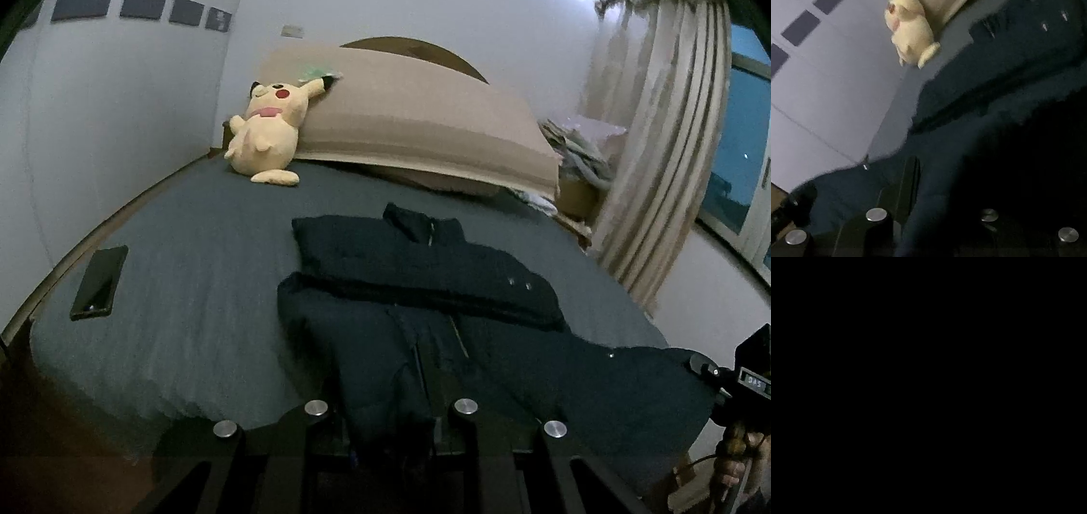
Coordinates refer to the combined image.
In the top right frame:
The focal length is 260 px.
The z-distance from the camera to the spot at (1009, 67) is 32.9cm.
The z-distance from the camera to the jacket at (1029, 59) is 30.4cm.
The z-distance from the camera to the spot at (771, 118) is 137.7cm.
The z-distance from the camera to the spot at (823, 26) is 163.6cm.
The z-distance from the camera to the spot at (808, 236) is 7.6cm.
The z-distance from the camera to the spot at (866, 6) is 183.1cm.
